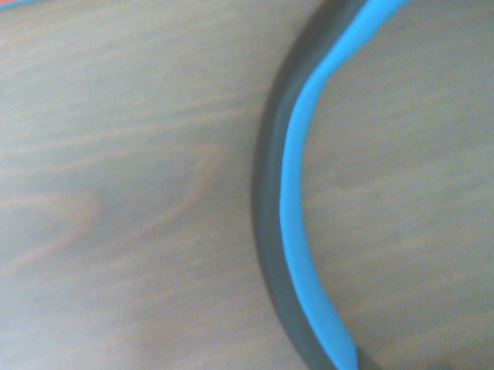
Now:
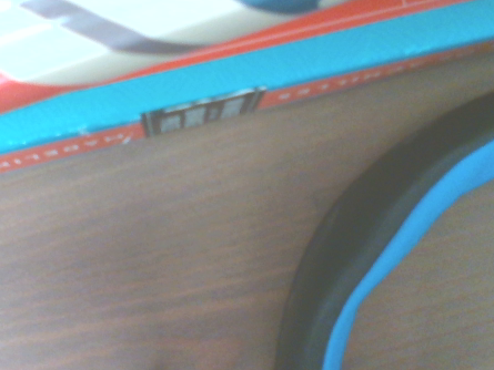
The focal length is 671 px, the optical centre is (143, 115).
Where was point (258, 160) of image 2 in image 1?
out of view
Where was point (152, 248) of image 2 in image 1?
[161, 69]
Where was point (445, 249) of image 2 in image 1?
[401, 67]
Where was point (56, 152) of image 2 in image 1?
out of view
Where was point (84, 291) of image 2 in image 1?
[105, 104]
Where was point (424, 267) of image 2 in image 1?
[383, 81]
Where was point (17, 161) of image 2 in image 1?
out of view
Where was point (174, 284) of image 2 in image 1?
[179, 97]
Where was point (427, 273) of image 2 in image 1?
[386, 86]
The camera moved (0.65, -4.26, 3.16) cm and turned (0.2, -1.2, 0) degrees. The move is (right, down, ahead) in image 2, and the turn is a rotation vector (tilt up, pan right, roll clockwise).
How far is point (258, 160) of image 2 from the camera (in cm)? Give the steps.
Match in image 1: out of view, so can't triangulate
Estimated depth ~ 15.4 cm
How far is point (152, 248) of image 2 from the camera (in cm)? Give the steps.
Match in image 1: (161, 69)
Lens distortion: small
Without the rotation = (161, 69) rotated by (-0.2, 1.2, 0) degrees = (175, 71)
Parallax in y = 71 - 248 = -177 px
Pixels from centre = 71 - 115 = -44 px
Depth = (focal length * move down - pixels from centre * move ahead) / parallax = (671 * (-4.26) - (-44) * 3.16) / (-177) = (-2858.46 - (-139.04)) / (-177) = -2719.42 / (-177) = 15.4 cm
